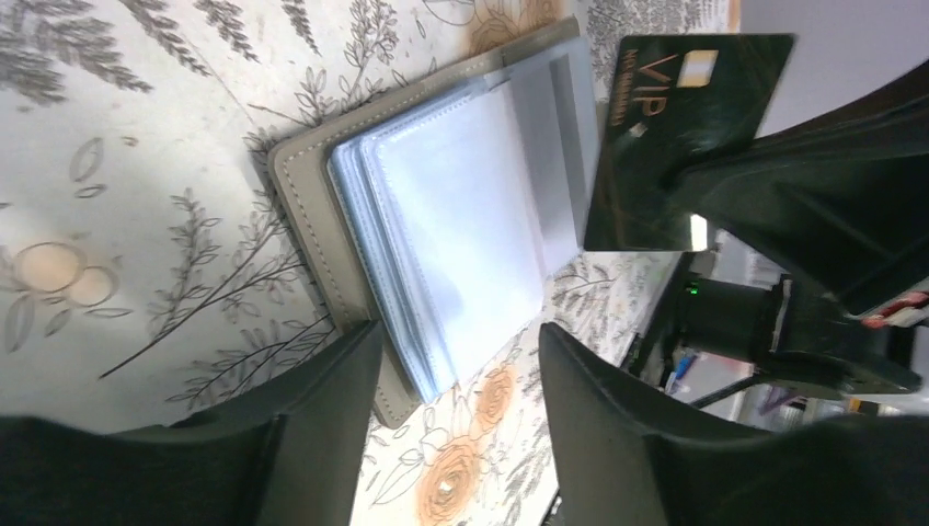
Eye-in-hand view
Depth-wise, along the approach, the dark green VIP card at x=684, y=132 lies in front of the fingers by 61 mm.
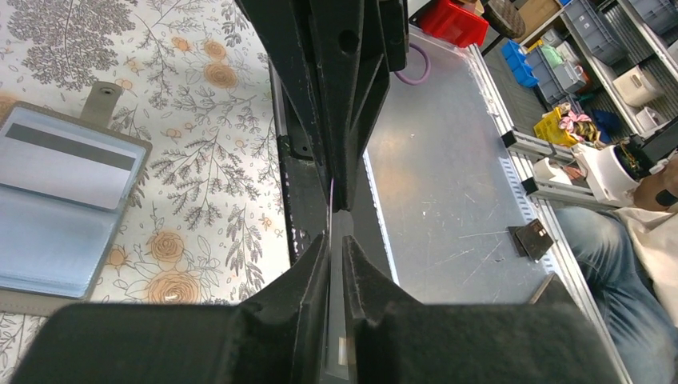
Depth-wise, along the approach, the card holder at x=48, y=240 lies in front of the fingers by 51 mm.
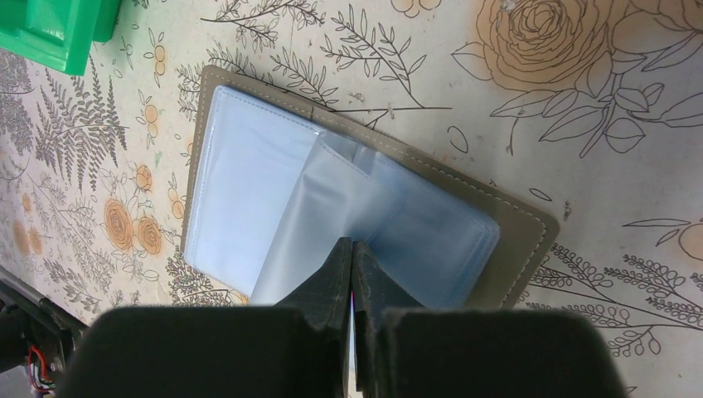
Depth-wise, along the approach, the card holder at x=249, y=191 lies in front of the fingers by 29 mm.
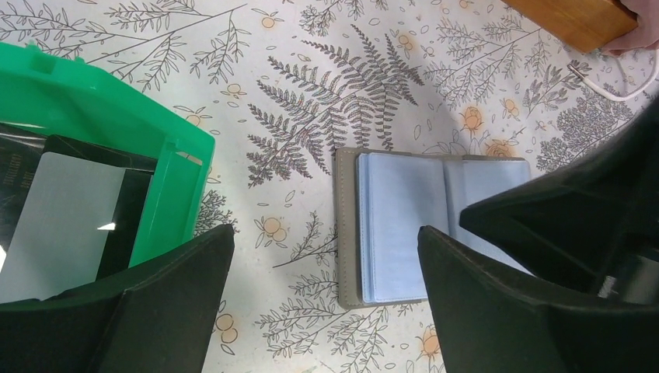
Depth-wise, along the approach, the green bin at x=101, y=125 lies in front of the fingers by 35 mm.
